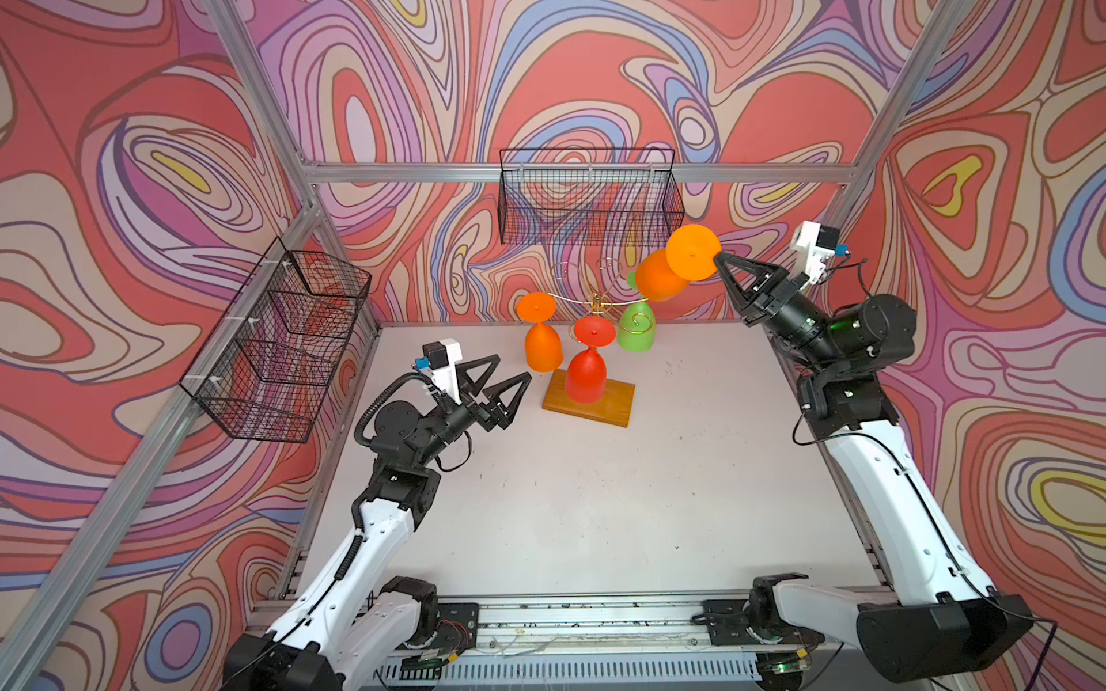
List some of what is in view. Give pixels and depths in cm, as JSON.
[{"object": "gold wire glass rack", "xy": [608, 270], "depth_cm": 116.0}, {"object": "red wine glass", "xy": [586, 369], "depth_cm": 79.9}, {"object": "wooden rack base", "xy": [616, 405], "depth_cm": 104.3}]
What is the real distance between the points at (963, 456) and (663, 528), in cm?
52.1
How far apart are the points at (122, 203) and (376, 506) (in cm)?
51.1
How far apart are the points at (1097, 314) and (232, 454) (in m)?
1.286
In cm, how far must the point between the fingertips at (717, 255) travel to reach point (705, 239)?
2.6
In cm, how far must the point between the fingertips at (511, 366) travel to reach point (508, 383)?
6.7
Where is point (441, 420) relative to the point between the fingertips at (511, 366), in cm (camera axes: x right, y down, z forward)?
-9.5, 7.8, -6.6
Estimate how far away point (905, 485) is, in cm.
43.6
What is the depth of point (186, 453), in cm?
63.7
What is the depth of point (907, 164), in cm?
82.3
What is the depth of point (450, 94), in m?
0.837
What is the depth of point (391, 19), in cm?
74.9
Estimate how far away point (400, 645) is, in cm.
71.7
